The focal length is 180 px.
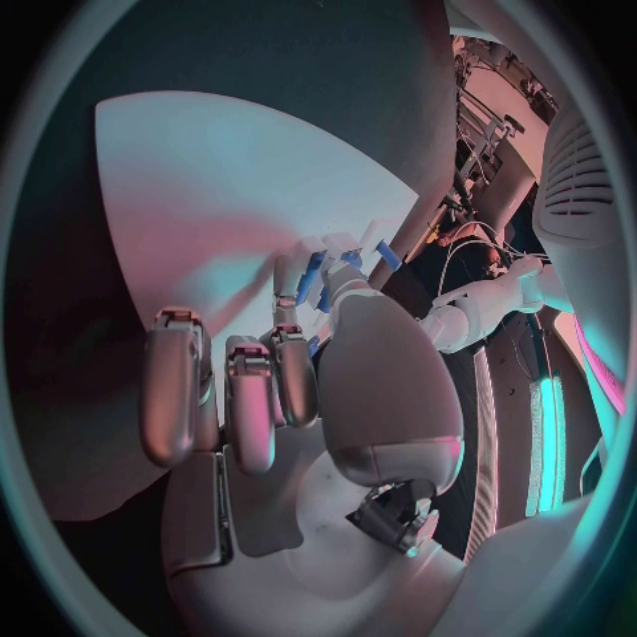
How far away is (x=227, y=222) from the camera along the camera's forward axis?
0.249ft

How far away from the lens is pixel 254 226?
0.295 feet

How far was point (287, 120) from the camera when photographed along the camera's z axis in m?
0.060

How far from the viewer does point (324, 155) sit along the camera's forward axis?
88 mm

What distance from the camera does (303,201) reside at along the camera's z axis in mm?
103

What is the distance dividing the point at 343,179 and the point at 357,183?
0.072 ft

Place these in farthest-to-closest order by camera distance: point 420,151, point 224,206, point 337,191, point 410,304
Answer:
point 410,304 → point 420,151 → point 337,191 → point 224,206

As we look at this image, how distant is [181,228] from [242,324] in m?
0.090

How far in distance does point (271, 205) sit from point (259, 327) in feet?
0.337

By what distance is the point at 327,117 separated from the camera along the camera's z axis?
7.1 cm

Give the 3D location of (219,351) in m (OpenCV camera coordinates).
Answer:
(-0.081, 0.023, 0.142)

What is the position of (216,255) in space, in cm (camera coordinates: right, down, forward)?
(-5.1, -2.6, 8.4)

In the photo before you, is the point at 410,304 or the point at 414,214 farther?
the point at 410,304

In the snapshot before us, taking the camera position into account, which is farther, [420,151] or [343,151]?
[420,151]

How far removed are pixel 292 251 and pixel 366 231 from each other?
0.114 metres

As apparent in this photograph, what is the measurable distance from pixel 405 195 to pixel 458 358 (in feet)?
8.598

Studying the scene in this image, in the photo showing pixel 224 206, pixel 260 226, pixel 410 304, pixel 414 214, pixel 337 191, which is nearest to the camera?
pixel 224 206

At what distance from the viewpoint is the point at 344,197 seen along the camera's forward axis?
5.03 inches

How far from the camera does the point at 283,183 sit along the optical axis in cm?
8.4

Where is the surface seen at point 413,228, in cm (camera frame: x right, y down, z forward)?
(27.3, -19.5, 42.3)

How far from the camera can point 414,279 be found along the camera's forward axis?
83.37 inches

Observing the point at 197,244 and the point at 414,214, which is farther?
the point at 414,214

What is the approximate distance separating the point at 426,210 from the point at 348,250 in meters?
0.435
